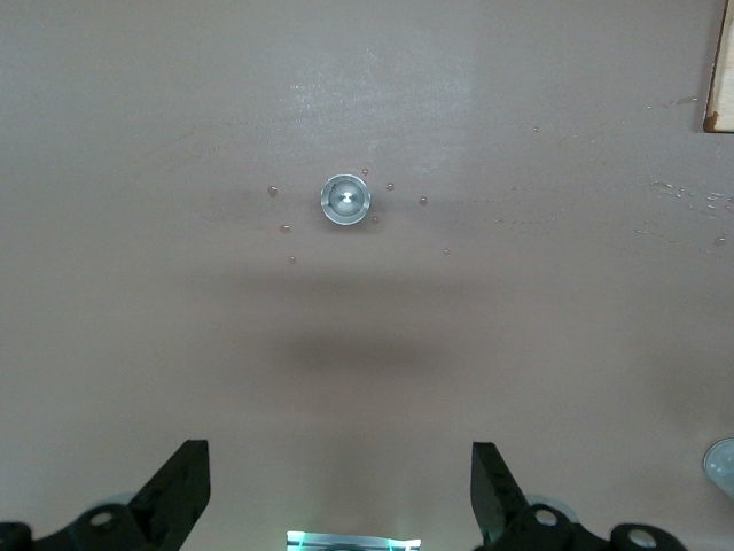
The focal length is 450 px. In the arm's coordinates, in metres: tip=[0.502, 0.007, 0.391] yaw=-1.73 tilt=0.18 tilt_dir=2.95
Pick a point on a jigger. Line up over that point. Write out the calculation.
Jigger: pixel (345, 201)
Going straight down, the gripper lands at: (364, 245)
Gap right in the picture ≈ -0.015 m
Gap up in the picture ≈ 0.063 m
Picture right, in the arm's axes = (cos(yaw), sin(yaw)) = (cos(-1.73), sin(-1.73)) = (-0.159, -0.987)
Picture up, in the arm's axes = (-sin(yaw), cos(yaw)) = (0.987, -0.159)
Move = gap right × picture right + gap up × picture up = -0.015 × (-0.159, -0.987) + 0.063 × (0.987, -0.159) = (0.065, 0.005) m
New position = tip + move = (0.502, 0.007) + (0.065, 0.005) = (0.567, 0.012) m
Length of the move = √(0.065² + 0.005²) = 0.065 m
Lined up before the move (within 0.02 m)? 0.065 ≥ 0.02, so no
